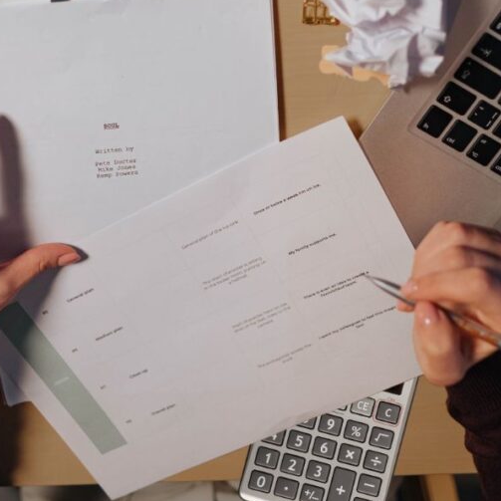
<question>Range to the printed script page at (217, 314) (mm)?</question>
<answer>740 mm</answer>
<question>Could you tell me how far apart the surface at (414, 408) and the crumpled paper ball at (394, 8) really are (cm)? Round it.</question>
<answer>32 cm</answer>
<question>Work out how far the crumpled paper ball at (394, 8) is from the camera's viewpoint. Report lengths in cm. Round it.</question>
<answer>64 cm</answer>
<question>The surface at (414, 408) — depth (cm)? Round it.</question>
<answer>77 cm</answer>
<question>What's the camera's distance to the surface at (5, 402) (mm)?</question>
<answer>773 mm</answer>
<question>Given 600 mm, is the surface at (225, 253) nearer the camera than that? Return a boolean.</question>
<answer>False</answer>
